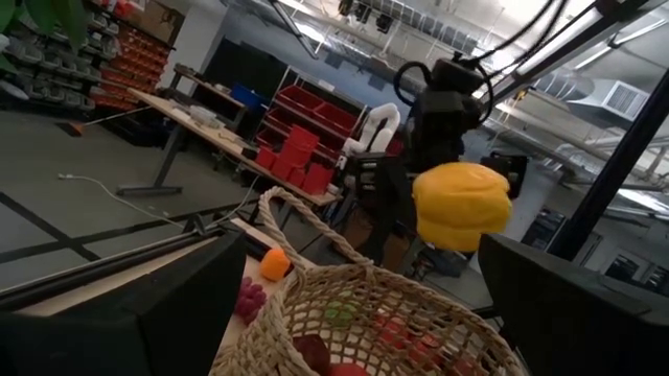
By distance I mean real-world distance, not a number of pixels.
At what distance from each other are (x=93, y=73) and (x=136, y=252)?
460.7 centimetres

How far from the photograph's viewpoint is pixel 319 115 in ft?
14.950

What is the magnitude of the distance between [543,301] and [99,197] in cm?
323.2

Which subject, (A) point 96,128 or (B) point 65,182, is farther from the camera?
(A) point 96,128

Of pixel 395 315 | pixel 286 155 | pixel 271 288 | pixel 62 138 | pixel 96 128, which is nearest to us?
pixel 395 315

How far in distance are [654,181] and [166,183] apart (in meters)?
5.423

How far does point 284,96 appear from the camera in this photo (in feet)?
15.178

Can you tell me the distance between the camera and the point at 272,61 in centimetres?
504.0

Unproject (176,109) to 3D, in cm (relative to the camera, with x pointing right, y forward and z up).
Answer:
(-138.0, 288.7, 71.4)

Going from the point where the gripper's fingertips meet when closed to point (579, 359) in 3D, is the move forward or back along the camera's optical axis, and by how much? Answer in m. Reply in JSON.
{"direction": "back", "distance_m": 0.040}

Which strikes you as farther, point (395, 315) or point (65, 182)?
point (65, 182)

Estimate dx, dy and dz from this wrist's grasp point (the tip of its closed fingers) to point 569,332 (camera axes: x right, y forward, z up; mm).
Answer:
(40, -38, -11)

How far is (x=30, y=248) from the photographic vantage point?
72.43 inches

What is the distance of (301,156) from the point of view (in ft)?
7.902

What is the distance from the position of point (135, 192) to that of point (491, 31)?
12.227ft

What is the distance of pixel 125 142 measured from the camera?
4152 millimetres

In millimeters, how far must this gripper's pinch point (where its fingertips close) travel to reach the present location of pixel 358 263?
333

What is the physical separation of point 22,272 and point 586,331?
2312mm

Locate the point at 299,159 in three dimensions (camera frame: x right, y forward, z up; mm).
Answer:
(-267, 2410, 235)

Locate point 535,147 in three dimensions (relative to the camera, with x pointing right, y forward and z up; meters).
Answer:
(2.898, 4.901, 0.650)

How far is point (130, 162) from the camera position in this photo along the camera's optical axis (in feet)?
11.904

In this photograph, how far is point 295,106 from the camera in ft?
15.140

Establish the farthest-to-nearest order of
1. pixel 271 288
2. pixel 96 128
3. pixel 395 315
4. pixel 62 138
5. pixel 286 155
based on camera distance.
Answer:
pixel 96 128 > pixel 62 138 > pixel 286 155 > pixel 271 288 > pixel 395 315

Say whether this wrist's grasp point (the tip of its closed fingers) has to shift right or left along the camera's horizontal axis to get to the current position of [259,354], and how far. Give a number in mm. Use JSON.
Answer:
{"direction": "left", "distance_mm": 78}

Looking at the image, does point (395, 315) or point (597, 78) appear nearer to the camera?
point (395, 315)

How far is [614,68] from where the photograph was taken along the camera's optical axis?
3.355 m

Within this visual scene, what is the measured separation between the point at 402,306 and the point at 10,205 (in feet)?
8.778
